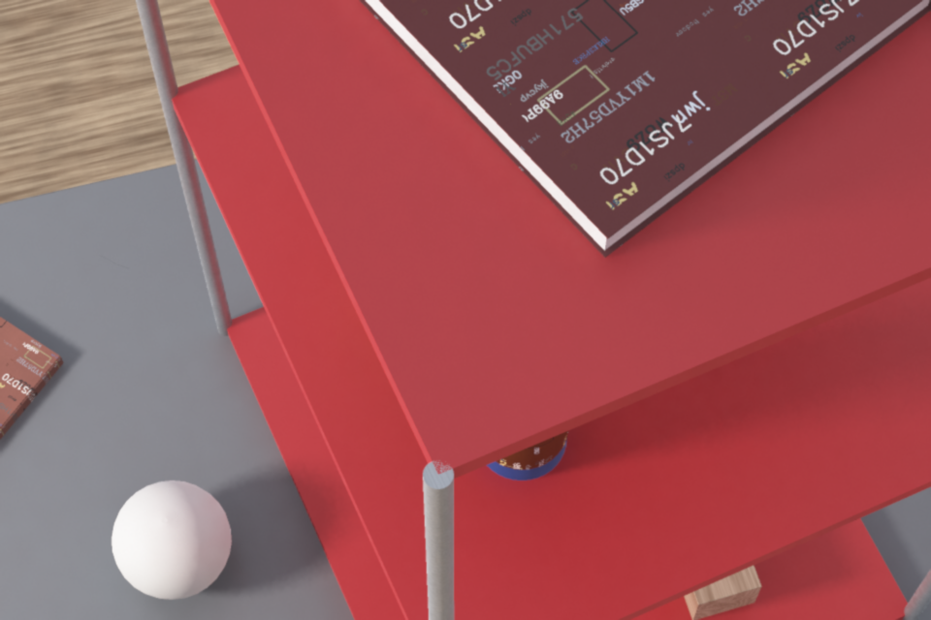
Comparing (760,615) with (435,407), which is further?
(760,615)

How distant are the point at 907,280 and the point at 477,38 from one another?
0.17 m

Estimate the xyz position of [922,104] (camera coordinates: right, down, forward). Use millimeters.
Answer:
(165, -74, 760)

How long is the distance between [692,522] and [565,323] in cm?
30.2

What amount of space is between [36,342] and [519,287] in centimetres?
69.3

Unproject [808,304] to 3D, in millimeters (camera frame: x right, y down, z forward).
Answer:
(118, -2, 726)

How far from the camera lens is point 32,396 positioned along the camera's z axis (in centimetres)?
134.6

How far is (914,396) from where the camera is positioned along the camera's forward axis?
1027mm

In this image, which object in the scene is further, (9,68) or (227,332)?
(9,68)

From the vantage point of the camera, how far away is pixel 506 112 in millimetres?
740

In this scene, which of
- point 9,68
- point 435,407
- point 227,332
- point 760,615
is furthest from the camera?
point 9,68

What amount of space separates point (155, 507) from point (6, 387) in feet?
0.53

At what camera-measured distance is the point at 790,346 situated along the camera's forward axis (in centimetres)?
103.8

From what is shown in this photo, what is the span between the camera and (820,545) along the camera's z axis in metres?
1.30

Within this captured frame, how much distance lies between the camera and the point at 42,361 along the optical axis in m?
1.35

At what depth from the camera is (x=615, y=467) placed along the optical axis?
1.01 m

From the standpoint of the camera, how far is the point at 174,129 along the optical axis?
112.4 centimetres

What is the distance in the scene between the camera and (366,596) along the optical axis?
4.216ft

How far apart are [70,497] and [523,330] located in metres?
0.67

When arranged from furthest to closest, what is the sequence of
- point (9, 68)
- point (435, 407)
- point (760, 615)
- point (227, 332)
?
point (9, 68)
point (227, 332)
point (760, 615)
point (435, 407)

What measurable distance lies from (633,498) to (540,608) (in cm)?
7.1

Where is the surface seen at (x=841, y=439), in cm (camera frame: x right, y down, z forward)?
(18.1, 6.2, 101.7)

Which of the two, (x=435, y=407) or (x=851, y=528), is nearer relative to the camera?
(x=435, y=407)
